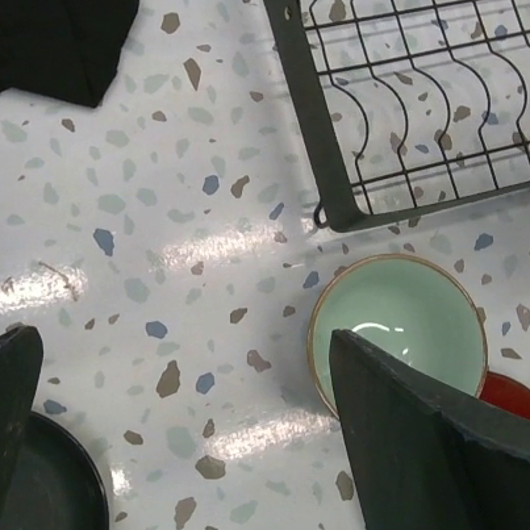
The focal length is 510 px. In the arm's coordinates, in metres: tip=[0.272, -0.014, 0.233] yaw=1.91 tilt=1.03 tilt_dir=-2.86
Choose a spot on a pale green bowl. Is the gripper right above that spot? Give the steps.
Pale green bowl: at (401, 301)
Going straight down, the gripper lands at: (164, 343)
Error right in the picture ≈ 0.163 m
Error up in the picture ≈ 0.028 m
Picture right, in the arm's axes = (cos(yaw), sin(yaw)) = (cos(1.91), sin(1.91)) = (-0.333, 0.943)
Picture up, in the arm's axes = (-sin(yaw), cos(yaw)) = (-0.943, -0.333)
Move = error right · picture right + error up · picture up = 0.163 · (-0.333, 0.943) + 0.028 · (-0.943, -0.333) = (-0.081, 0.144) m
Target = tip + move = (0.272, -0.014) + (-0.081, 0.144) = (0.191, 0.130) m
Length of the move = √((-0.081)² + 0.144²) = 0.165 m
Lined up (within 0.02 m)? 0.165 ≥ 0.02, so no
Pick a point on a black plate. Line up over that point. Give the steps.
Black plate: at (55, 517)
Going straight down, the gripper lands at: (164, 343)
Error right in the picture ≈ -0.067 m
Error up in the picture ≈ -0.112 m
Picture right, in the arm's axes = (cos(yaw), sin(yaw)) = (cos(1.91), sin(1.91)) = (-0.333, 0.943)
Picture up, in the arm's axes = (-sin(yaw), cos(yaw)) = (-0.943, -0.333)
Move = error right · picture right + error up · picture up = -0.067 · (-0.333, 0.943) + (-0.112) · (-0.943, -0.333) = (0.128, -0.026) m
Target = tip + move = (0.272, -0.014) + (0.128, -0.026) = (0.400, -0.040) m
Length of the move = √(0.128² + (-0.026)²) = 0.131 m
Lined up already (within 0.02 m)? 0.131 ≥ 0.02, so no
